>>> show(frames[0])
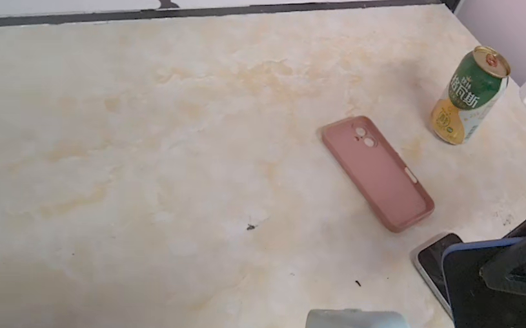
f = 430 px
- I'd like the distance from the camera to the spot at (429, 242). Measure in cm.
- Somewhere near 46 centimeters.
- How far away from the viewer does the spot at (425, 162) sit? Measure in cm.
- It's about 54 centimeters away.
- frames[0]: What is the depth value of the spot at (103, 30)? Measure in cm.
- Around 56 centimeters.
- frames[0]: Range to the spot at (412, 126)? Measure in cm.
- 58 centimeters or so.
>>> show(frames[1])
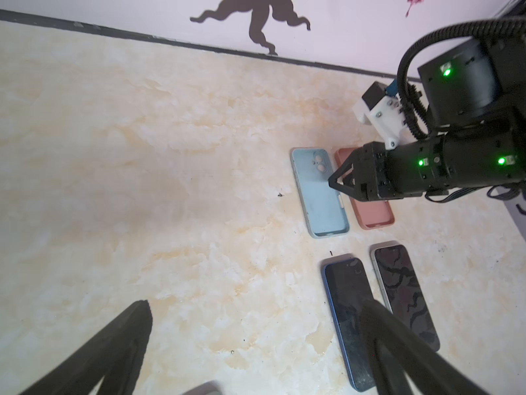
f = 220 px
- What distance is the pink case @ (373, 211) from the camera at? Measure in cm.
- About 41 centimeters from the camera.
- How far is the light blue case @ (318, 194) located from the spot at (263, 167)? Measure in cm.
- 11 centimeters
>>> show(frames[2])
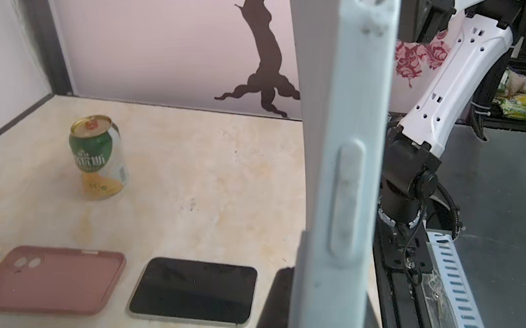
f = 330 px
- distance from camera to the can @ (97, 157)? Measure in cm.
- Approximately 54 centimeters.
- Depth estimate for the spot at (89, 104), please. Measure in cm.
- Close to 81 centimeters.
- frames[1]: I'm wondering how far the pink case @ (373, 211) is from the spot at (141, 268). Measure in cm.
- 38 centimeters
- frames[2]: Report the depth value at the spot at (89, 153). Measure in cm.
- The spot at (89, 153) sits about 54 centimeters away.
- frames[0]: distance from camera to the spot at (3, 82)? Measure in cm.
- Close to 48 centimeters.
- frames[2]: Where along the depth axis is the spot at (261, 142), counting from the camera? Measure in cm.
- Around 71 centimeters.
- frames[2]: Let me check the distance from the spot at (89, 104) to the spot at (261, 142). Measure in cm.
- Around 41 centimeters, point to point.
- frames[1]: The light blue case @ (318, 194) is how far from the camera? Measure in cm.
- Roughly 38 centimeters.
